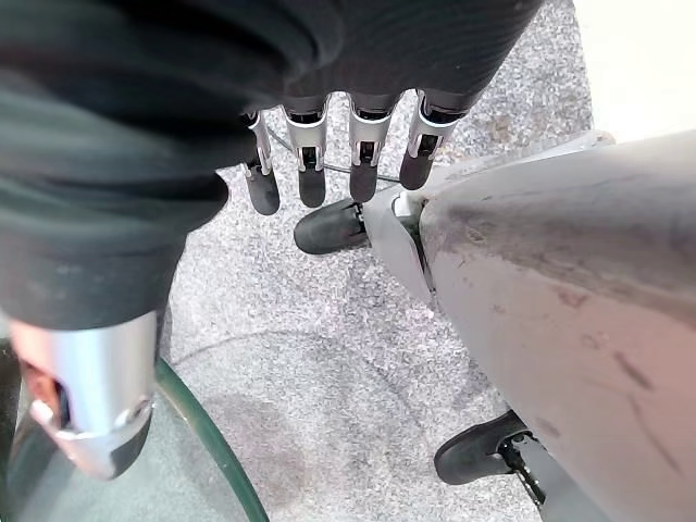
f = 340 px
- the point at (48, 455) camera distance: 7.8 inches
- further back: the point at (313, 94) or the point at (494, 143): the point at (494, 143)
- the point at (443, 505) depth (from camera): 24.2 inches
